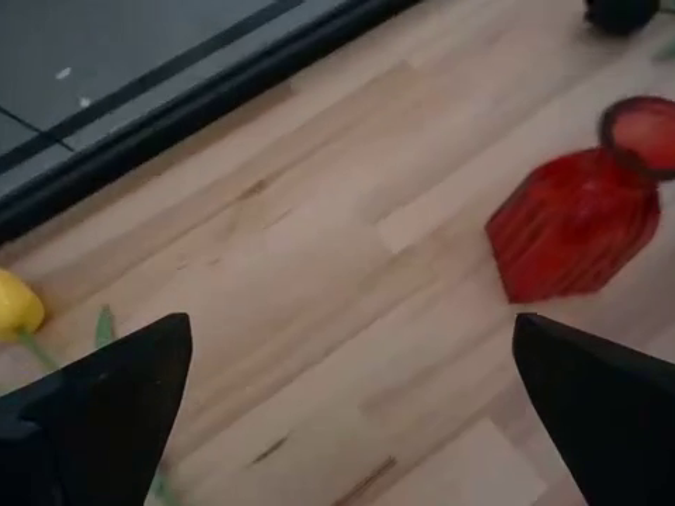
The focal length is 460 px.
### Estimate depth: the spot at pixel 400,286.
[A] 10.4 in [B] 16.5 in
A

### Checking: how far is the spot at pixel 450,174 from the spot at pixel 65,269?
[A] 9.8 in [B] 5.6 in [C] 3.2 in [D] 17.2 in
A

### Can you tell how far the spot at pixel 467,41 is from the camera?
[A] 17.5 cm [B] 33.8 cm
B

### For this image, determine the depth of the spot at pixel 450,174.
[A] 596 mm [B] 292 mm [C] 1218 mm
B

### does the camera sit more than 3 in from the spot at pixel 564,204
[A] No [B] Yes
B

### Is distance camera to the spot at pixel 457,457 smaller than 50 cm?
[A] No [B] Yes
B

